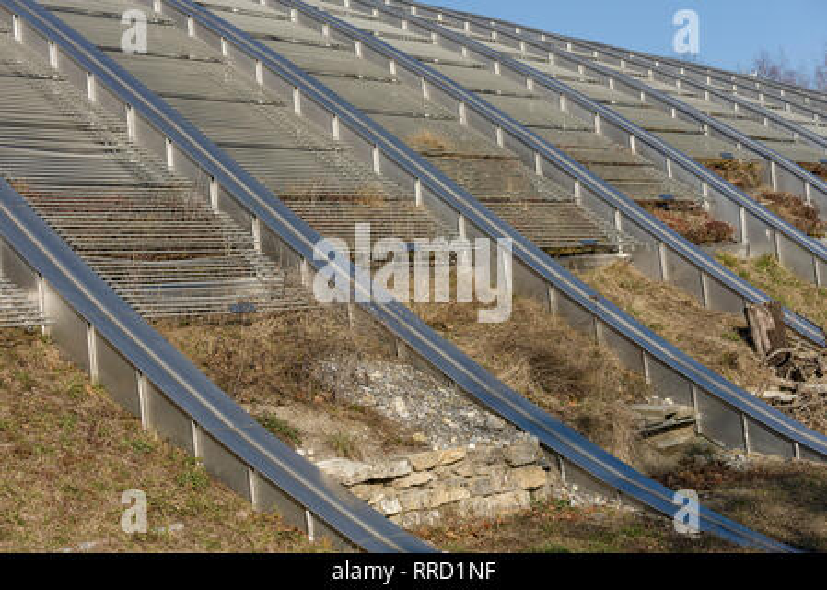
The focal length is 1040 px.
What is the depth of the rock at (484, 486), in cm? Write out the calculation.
Edge pixels: (468, 487), (504, 483)
Real size ≈ 36.1 cm
Size in the image = √((504 - 468)² + (487 - 483)²) = 36 px
Depth = focal length × real size / size in the image = 1040 × 36.1 / 36 = 1042.9 cm
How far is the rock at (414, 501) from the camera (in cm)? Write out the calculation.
Edge pixels: (399, 500), (430, 496)
Real size ≈ 30.2 cm
Size in the image = √((430 - 399)² + (500 - 496)²) = 31 px
Depth = focal length × real size / size in the image = 1040 × 30.2 / 31 = 1013.2 cm
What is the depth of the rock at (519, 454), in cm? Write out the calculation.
Edge pixels: (502, 453), (539, 453)
Real size ≈ 38.6 cm
Size in the image = 539 - 502 = 37 px
Depth = focal length × real size / size in the image = 1040 × 38.6 / 37 = 1085.0 cm
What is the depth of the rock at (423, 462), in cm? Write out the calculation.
Edge pixels: (409, 462), (438, 458)
Real size ≈ 28.4 cm
Size in the image = √((438 - 409)² + (462 - 458)²) = 29 px
Depth = focal length × real size / size in the image = 1040 × 28.4 / 29 = 1018.5 cm
